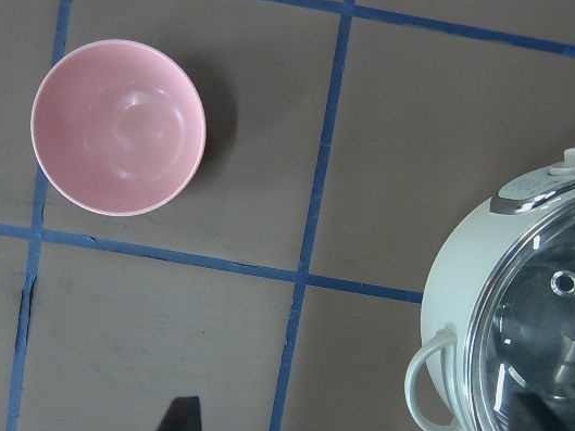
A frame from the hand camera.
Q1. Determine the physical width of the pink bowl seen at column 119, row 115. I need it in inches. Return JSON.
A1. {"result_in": 5.2}

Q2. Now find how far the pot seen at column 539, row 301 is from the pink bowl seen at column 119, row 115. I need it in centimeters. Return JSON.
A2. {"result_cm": 38.6}

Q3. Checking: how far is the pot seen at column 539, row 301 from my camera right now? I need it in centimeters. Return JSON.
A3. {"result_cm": 41.4}

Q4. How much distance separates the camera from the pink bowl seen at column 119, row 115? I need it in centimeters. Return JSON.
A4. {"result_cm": 43.1}

